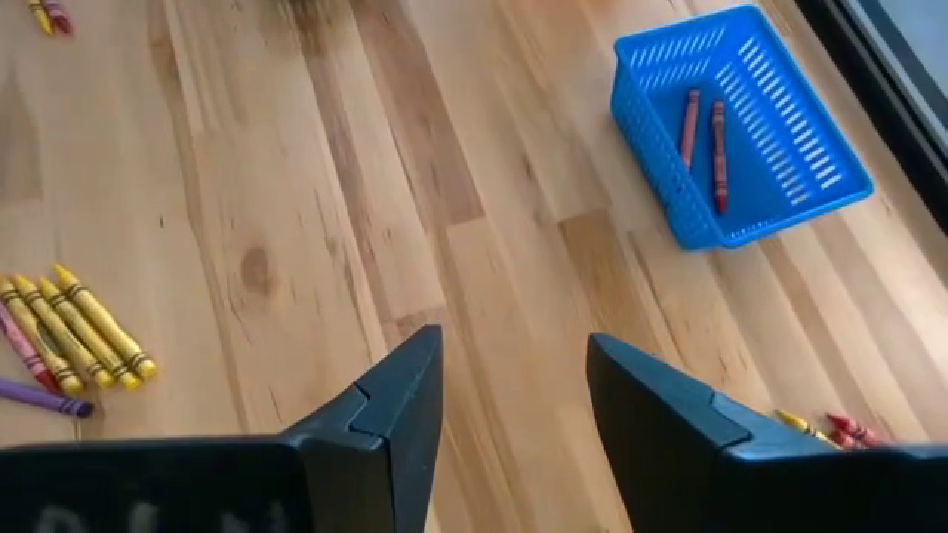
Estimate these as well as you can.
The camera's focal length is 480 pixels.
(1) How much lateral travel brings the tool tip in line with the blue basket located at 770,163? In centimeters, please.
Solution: 19.7 cm right, more or less.
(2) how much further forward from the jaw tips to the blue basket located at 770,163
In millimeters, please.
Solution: 256 mm more.
